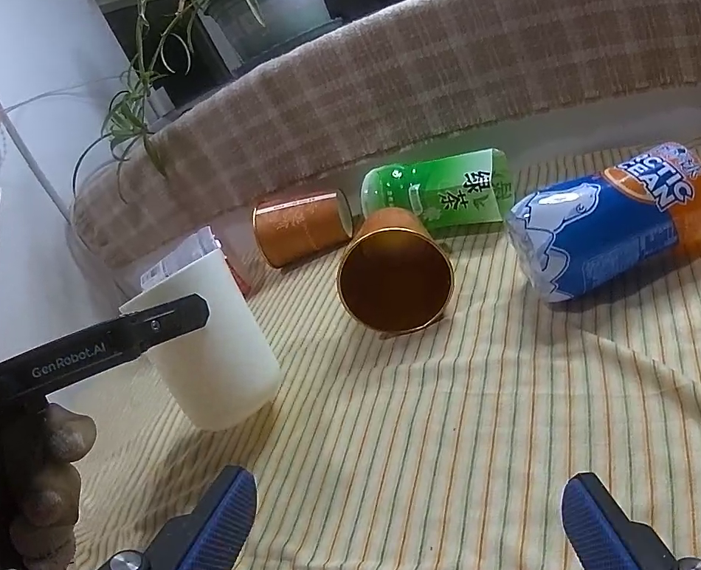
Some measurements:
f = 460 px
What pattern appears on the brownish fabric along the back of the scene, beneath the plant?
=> The fabric has a checked, plaid-like pattern.
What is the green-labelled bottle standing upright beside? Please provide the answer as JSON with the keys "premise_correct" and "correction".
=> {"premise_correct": false, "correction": "The green-labelled bottle is not standing upright; it is lying on its side."}
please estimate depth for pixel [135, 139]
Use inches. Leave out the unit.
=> 18.5
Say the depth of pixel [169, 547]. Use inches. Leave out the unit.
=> 3.0
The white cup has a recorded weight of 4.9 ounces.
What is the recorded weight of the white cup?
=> 4.9 ounces
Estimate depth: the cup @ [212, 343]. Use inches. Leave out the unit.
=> 9.5
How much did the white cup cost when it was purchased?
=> The price of the white cup cannot be determined from the photo.
